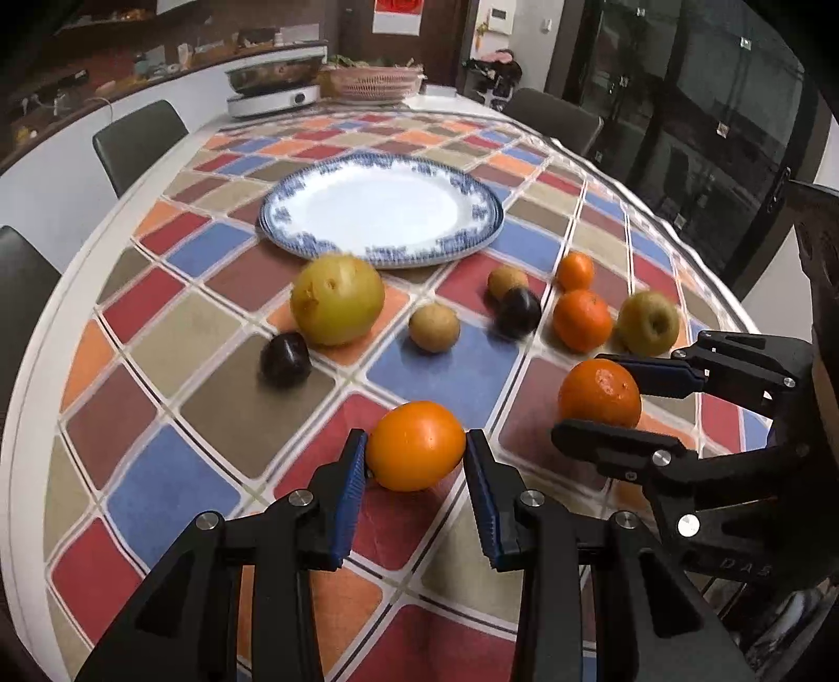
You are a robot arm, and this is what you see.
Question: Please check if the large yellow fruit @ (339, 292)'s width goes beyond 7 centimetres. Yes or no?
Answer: No.

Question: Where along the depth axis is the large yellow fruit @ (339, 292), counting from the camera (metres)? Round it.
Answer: 0.14 metres.

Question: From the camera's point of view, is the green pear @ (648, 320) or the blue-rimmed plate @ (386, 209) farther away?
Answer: The blue-rimmed plate.

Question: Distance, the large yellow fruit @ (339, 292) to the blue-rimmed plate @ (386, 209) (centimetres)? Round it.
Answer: 15 centimetres.

